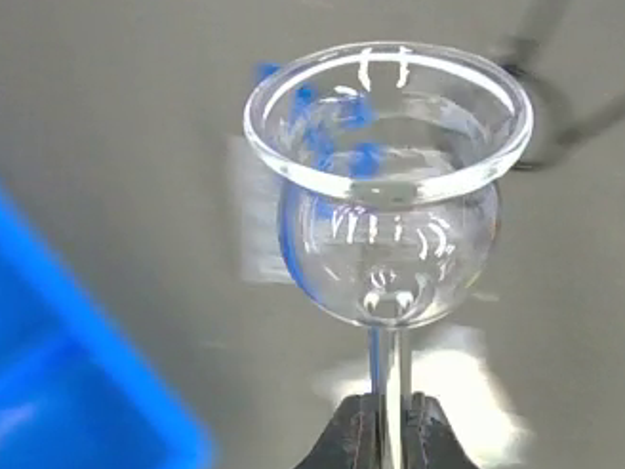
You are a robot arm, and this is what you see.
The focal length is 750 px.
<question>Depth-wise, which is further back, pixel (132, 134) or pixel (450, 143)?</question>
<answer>Pixel (132, 134).</answer>
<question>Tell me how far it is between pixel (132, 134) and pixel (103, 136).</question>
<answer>16 millimetres.</answer>
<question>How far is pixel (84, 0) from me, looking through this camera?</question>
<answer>494 millimetres.</answer>
